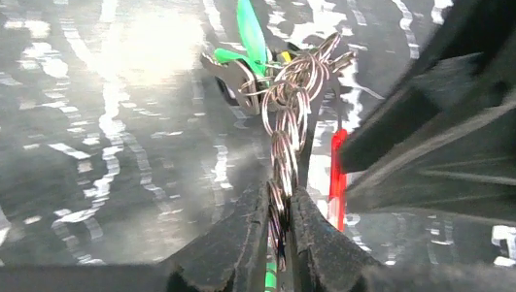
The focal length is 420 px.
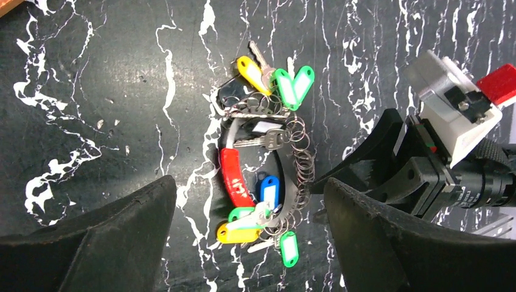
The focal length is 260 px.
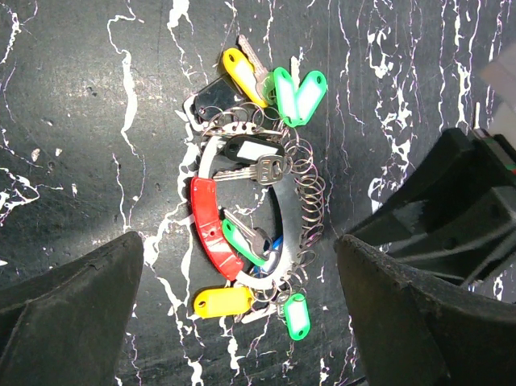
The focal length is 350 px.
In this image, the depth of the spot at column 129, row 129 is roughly 22 cm.
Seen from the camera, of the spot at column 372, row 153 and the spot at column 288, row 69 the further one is the spot at column 372, row 153.
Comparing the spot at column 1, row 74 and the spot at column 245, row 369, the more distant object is the spot at column 245, row 369.
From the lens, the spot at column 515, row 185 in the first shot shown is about 15 cm away.
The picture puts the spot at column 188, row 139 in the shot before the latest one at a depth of 24 cm.
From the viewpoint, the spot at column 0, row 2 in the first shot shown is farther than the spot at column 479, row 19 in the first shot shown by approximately 7 cm.
